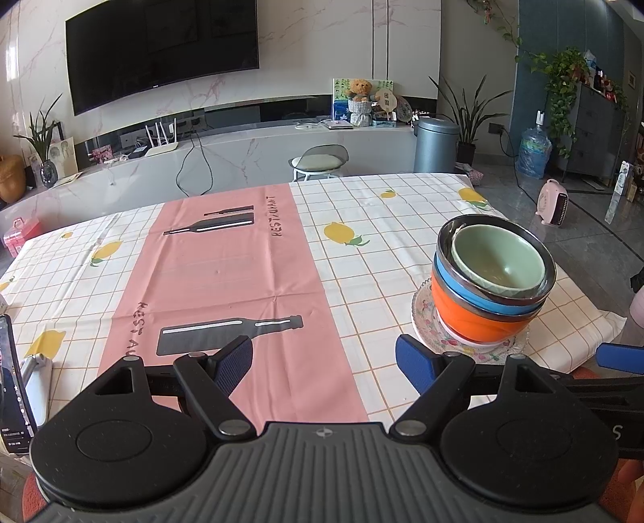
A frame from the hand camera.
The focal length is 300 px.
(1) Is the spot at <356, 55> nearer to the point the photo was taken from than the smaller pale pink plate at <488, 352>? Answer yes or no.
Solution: No
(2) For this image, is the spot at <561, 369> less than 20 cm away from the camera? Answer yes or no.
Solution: No
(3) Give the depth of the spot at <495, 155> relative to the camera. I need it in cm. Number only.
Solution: 206.8
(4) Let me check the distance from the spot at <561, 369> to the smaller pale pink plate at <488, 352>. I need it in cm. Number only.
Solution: 11.1
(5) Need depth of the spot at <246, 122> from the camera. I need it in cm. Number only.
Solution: 164.8
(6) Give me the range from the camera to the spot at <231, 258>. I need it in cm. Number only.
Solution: 43.8
